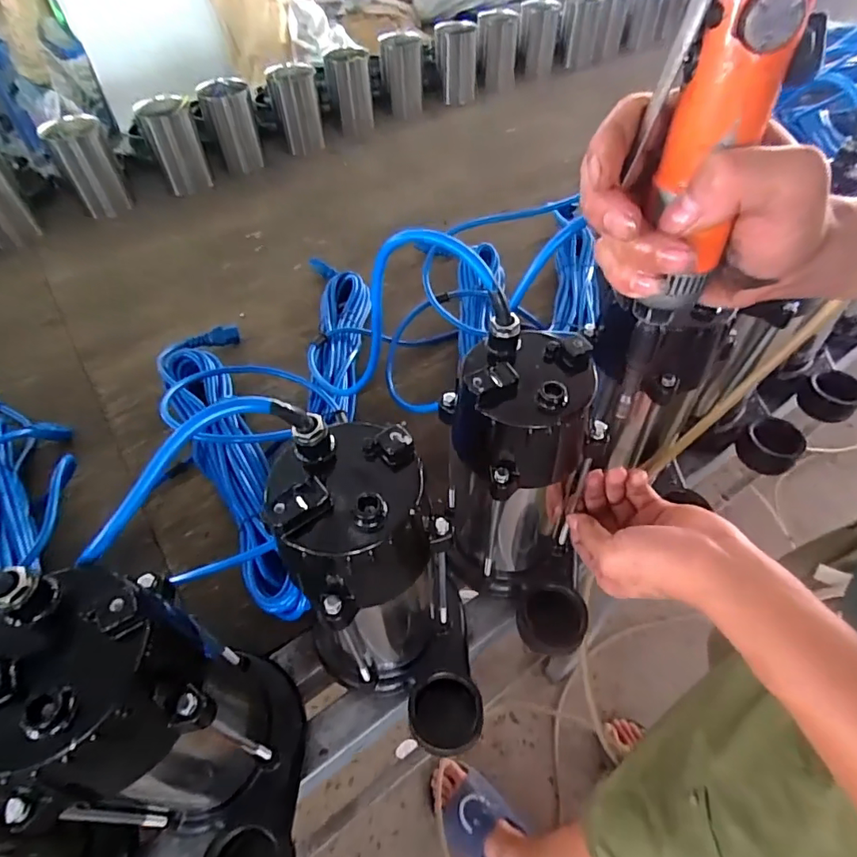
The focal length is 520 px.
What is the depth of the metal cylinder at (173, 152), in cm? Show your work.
Edge pixels: (157, 95), (187, 195)
True size ≈ 18.8 cm
Apparent size = sqrt((187 - 157)^2 + (195 - 95)^2) = 104 px
Distance from the camera = focal length * true size / apparent size = 520 * 18.8 / 104 = 94.0 cm
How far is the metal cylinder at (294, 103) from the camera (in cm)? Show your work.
Edge pixels: (288, 62), (303, 156)
True size ≈ 18.2 cm
Apparent size = sqrt((303 - 288)^2 + (156 - 62)^2) = 95 px
Distance from the camera = focal length * true size / apparent size = 520 * 18.2 / 95 = 99.6 cm
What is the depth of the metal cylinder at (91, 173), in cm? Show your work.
Edge pixels: (63, 116), (114, 217)
True size ≈ 19.3 cm
Apparent size = sqrt((114 - 63)^2 + (217 - 116)^2) = 113 px
Distance from the camera = focal length * true size / apparent size = 520 * 19.3 / 113 = 88.8 cm
